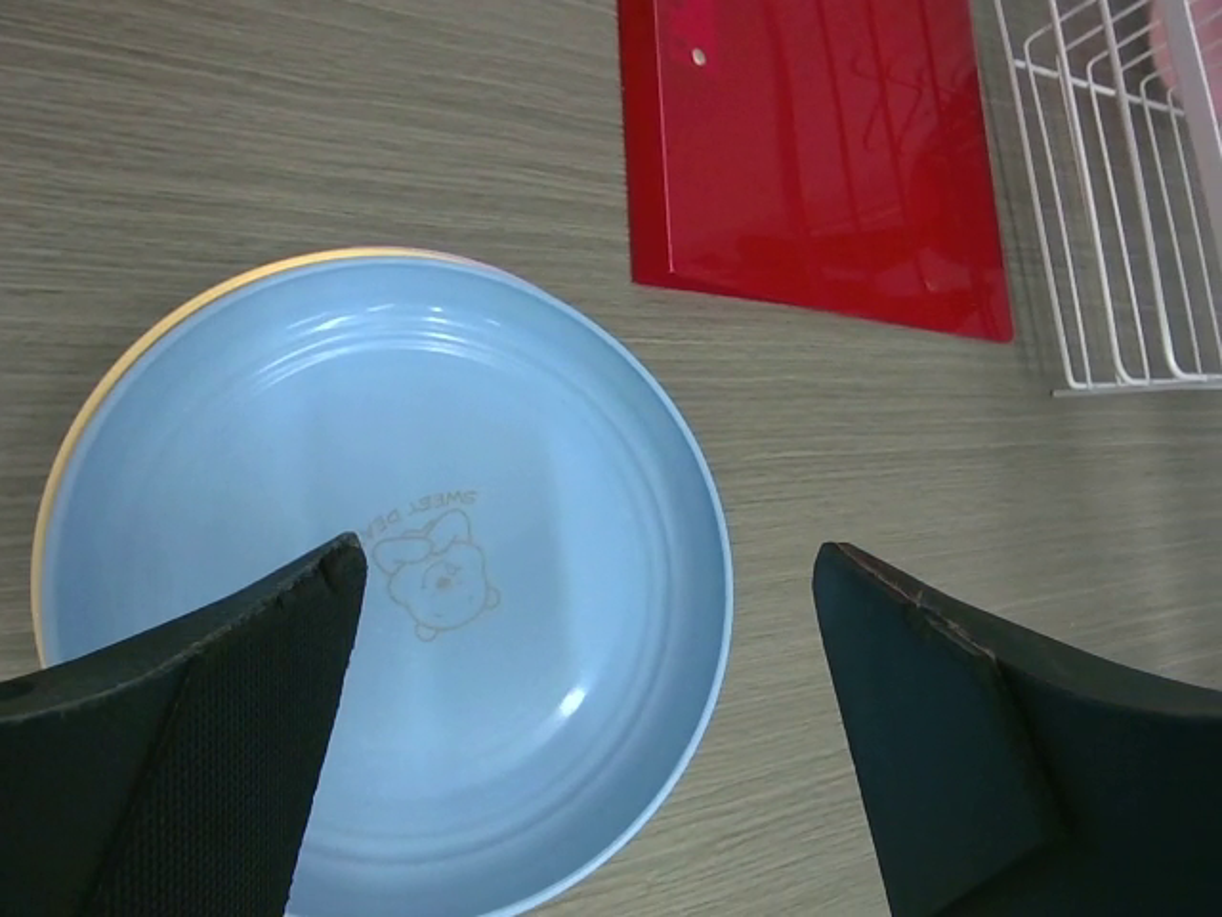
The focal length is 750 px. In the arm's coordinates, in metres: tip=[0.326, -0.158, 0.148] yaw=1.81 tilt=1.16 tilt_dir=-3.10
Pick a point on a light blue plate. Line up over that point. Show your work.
Light blue plate: at (417, 402)
Where the gripper would land: (456, 591)
Offset right in the image: about -0.016 m
Offset up in the image: about 0.064 m
Image right, in the arm's axes = (cos(yaw), sin(yaw)) = (cos(1.81), sin(1.81)) = (-0.237, 0.972)
Image up, in the arm's axes = (-sin(yaw), cos(yaw)) = (-0.972, -0.237)
Move = offset right * image right + offset up * image up = -0.016 * (-0.237, 0.972) + 0.064 * (-0.972, -0.237) = (-0.058, -0.031) m
Target = tip + move = (0.326, -0.158) + (-0.058, -0.031) = (0.268, -0.189) m
Length of the move = sqrt((-0.058)^2 + (-0.031)^2) = 0.066 m
Lined up to begin with (within 0.02 m)? 0.066 >= 0.02, so no
